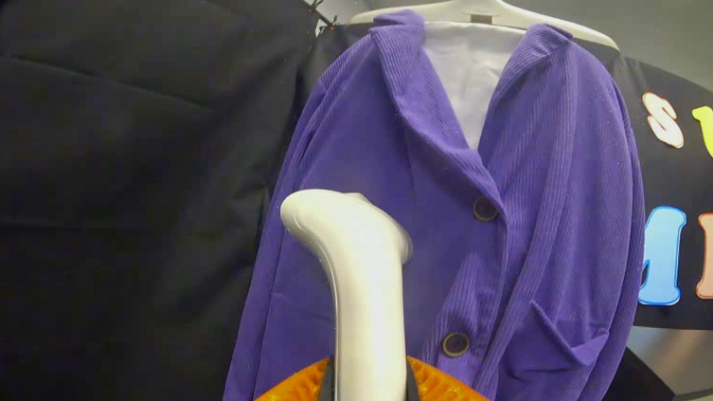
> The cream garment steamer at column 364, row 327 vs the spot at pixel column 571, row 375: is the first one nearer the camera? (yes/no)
yes
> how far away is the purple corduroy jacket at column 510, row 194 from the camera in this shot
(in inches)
I'd say 9 in.
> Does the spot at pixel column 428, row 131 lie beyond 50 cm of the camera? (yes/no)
no
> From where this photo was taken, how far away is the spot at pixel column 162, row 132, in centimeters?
About 61 cm from the camera.
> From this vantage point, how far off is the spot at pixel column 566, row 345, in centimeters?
It's 17 cm away.
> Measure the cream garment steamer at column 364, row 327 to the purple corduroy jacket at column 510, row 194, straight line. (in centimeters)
Around 17 cm, point to point.
